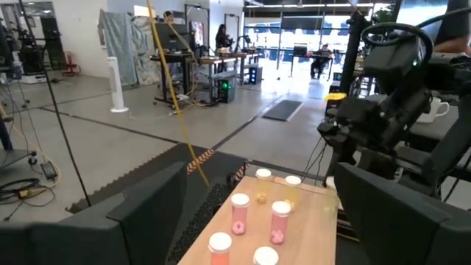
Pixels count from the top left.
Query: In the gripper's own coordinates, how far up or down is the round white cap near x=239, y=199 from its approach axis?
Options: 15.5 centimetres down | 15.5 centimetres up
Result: 15.5 centimetres down
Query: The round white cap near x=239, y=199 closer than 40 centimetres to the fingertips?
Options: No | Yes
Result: Yes
